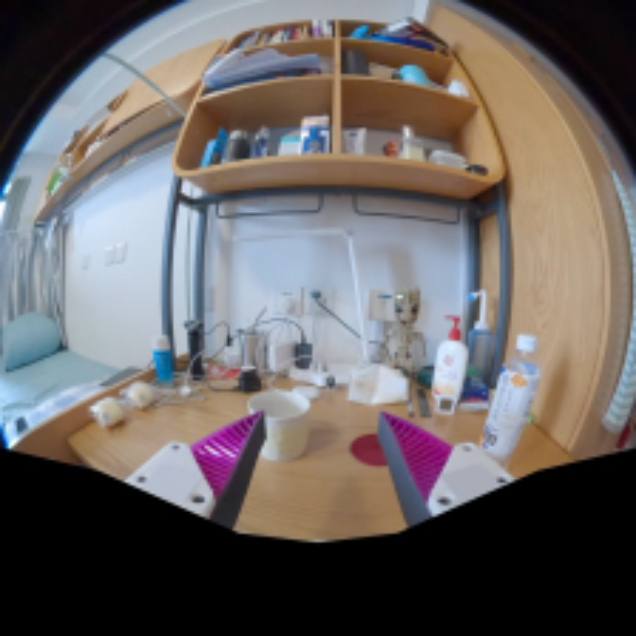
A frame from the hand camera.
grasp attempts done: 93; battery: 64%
Can you tell how far the white cup at (288, 427) is from the camera? A rough figure will do.
Answer:
298 millimetres
In the actual world, the cluttered wooden desk at (319, 501) is how far from the white cup at (288, 427)? A rough figure will do.
Answer:
107 millimetres
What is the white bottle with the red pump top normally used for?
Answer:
It is normally used to dispense a liquid such as lotion or soap by pressing the pump.
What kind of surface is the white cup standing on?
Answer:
A light wooden desk
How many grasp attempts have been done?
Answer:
93 grasp attempts have been done.
Given the cluttered wooden desk at (319, 501) and point (376, 225), return the one farther from the camera.
Answer:
point (376, 225)
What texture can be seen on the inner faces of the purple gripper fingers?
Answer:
Parallel ridges or ribs
